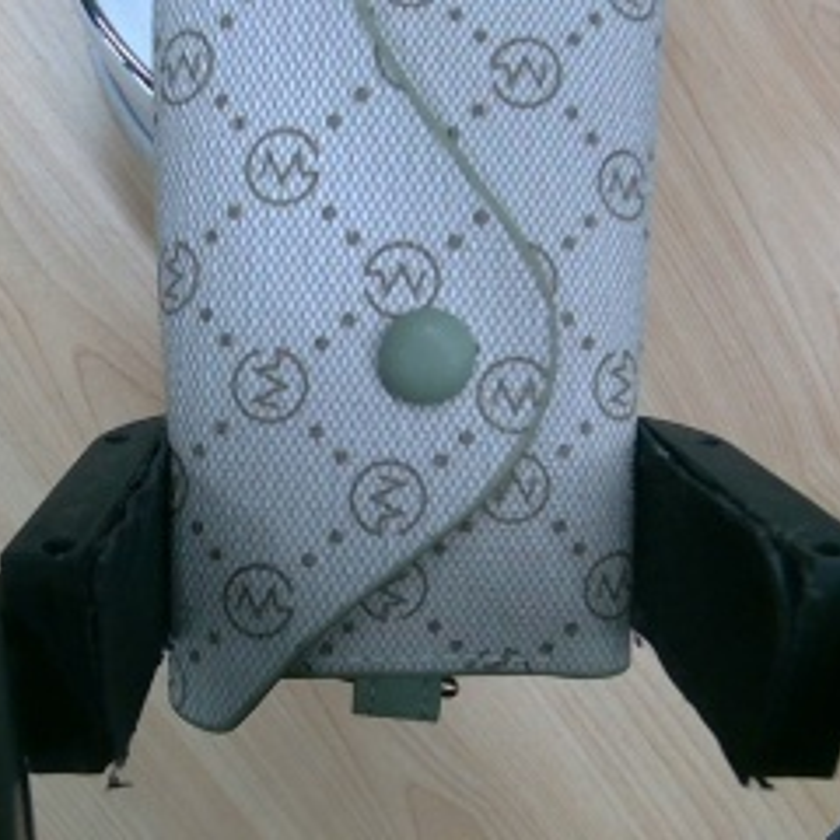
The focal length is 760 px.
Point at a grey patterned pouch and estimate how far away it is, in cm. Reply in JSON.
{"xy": [407, 330], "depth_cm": 7.6}
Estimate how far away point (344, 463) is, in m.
0.078
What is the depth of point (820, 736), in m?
0.067
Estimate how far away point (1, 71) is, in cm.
22.6
